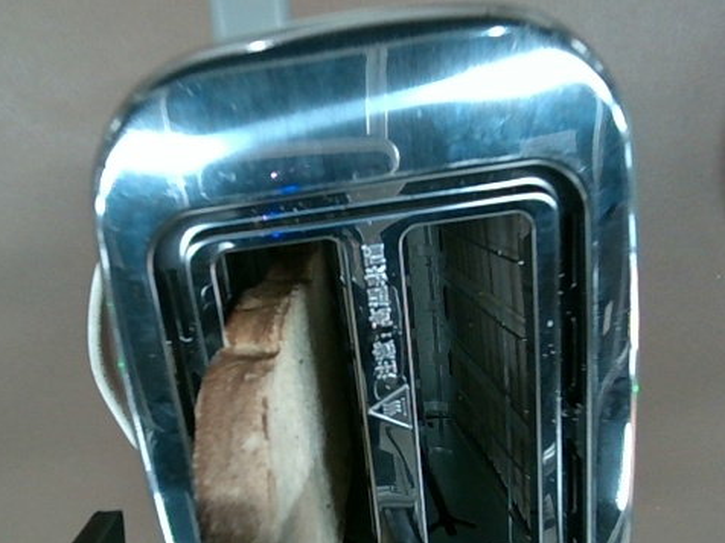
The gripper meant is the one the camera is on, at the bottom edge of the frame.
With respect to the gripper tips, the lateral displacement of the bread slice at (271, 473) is 6 millimeters to the right.
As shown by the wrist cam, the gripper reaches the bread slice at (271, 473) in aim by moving up.
